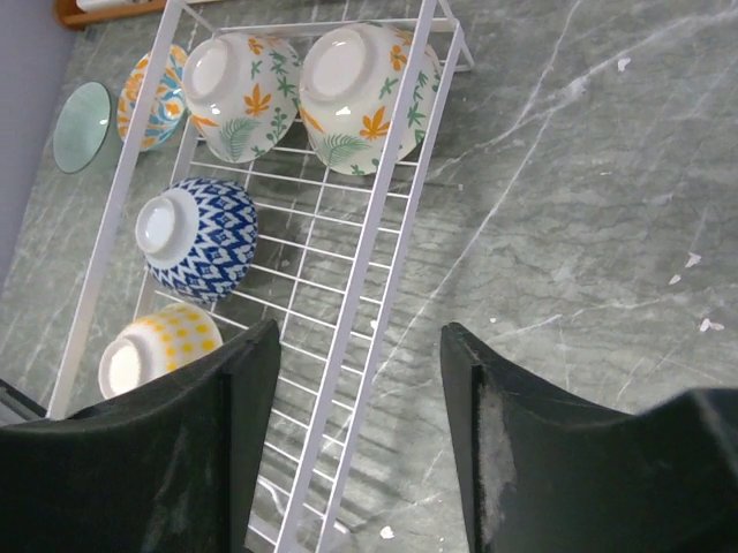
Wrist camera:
Horizontally, the yellow sun-patterned bowl at (x=173, y=336) is offset from the gripper to the left.
For alignment with the blue-and-white bowl at (x=198, y=229), the direction of travel is left.
The axial distance from the jaws to the yellow sun-patterned bowl at (x=173, y=336) is 11 centimetres.
Projected onto the approach axis, the distance from the fingertips to the blue-and-white bowl at (x=198, y=229) comes to 17 centimetres.
